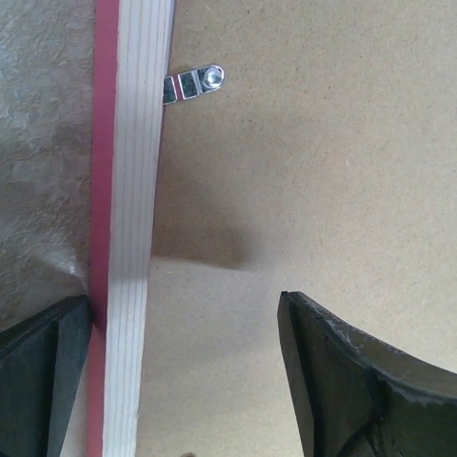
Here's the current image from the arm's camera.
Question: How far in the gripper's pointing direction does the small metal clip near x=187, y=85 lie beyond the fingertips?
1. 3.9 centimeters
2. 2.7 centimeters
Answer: 1. 3.9 centimeters

